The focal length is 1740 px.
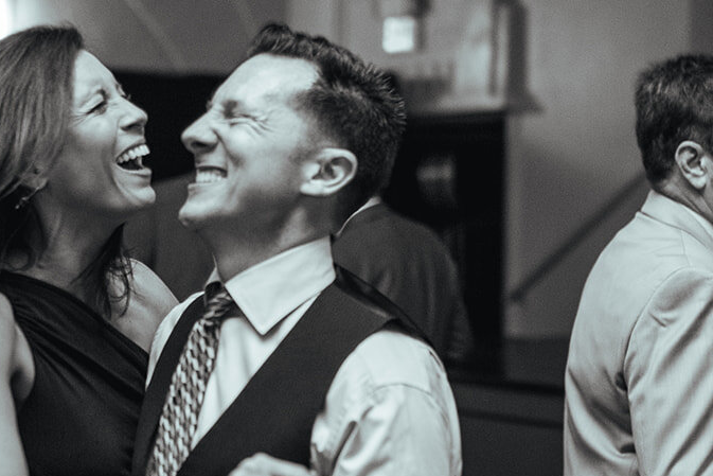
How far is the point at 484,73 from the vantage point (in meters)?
9.67

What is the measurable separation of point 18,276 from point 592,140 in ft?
24.5

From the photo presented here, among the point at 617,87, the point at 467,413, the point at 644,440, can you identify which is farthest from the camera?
the point at 617,87

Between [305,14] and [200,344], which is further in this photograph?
[305,14]

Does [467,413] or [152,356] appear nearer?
[152,356]

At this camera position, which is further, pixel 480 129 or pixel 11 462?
pixel 480 129

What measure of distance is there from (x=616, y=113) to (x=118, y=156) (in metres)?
7.29

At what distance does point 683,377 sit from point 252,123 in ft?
2.82

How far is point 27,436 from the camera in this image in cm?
182

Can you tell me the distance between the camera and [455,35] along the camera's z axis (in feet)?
32.4

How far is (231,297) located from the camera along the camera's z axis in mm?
1757

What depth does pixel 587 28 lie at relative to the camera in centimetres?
918

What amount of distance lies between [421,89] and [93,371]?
8.27m

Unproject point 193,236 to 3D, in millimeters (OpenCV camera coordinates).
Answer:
(-403, -2, 4311)

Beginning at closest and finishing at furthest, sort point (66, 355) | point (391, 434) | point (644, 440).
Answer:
1. point (391, 434)
2. point (66, 355)
3. point (644, 440)

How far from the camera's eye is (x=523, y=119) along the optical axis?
9.60 meters

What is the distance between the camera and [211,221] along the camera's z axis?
1.75 metres

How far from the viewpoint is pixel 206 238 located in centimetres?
181

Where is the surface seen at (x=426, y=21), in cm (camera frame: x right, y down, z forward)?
(40, -125, 1011)

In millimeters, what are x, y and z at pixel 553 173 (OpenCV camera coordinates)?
(1061, -347, 9381)

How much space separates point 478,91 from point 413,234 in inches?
208

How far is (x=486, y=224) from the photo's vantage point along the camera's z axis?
981cm

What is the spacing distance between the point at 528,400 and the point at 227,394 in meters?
4.16
